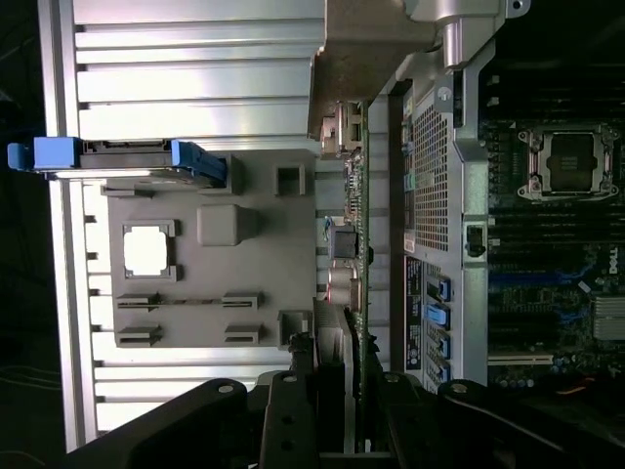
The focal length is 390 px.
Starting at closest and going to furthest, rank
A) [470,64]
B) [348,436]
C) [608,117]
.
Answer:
[348,436] < [470,64] < [608,117]

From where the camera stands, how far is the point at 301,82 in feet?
1.31

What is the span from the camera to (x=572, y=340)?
39.5 cm

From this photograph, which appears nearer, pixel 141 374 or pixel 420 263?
pixel 420 263

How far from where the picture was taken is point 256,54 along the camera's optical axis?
39.8 cm

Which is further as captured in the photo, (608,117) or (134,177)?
(608,117)

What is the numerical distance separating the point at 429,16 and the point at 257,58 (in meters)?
0.20

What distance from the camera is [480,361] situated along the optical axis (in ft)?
0.80

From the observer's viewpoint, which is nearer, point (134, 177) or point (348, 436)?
point (348, 436)

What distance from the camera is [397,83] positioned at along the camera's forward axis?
355 mm

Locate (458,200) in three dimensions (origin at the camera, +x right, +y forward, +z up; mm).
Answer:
(94, 245, 25)

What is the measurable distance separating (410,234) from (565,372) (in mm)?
220

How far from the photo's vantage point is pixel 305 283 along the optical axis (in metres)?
0.41

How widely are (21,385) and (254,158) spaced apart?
1435mm

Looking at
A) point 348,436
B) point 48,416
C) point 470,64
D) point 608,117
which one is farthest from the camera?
point 48,416

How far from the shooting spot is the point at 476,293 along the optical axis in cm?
24.3

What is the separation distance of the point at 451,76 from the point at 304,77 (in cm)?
18.9

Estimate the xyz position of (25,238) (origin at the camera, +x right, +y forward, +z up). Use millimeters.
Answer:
(-948, 1261, 2)

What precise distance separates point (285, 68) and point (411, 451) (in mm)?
393

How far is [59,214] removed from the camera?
0.41 meters

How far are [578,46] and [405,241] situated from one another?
8.88 inches

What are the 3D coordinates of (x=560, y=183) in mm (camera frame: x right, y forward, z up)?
(250, 382, 56)

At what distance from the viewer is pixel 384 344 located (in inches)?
16.25
